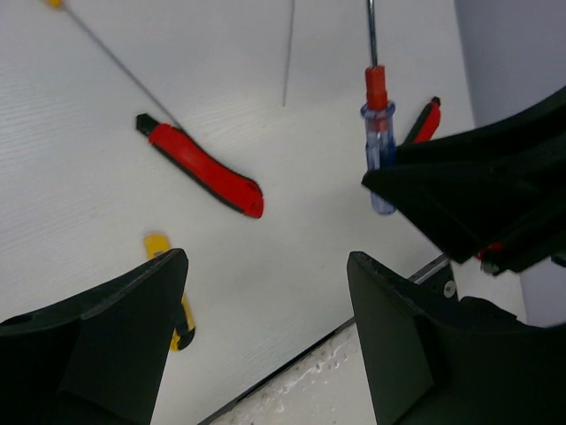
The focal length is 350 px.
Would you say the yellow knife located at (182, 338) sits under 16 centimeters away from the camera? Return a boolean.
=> False
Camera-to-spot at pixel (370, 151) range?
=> The camera is 22.1 centimeters from the spot at pixel (370, 151).
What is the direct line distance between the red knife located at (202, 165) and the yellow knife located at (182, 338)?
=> It comes to 18.4 centimeters.
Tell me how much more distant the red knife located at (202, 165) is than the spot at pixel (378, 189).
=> Roughly 12.7 centimeters.
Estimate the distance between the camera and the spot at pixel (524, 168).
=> It's roughly 16.4 centimeters from the lens.
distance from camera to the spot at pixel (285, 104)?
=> I'd say 41.0 centimeters.
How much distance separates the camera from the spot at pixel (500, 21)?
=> Depth: 53.7 centimeters.
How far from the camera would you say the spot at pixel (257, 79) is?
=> The camera is 39.1 centimeters from the spot at pixel (257, 79).
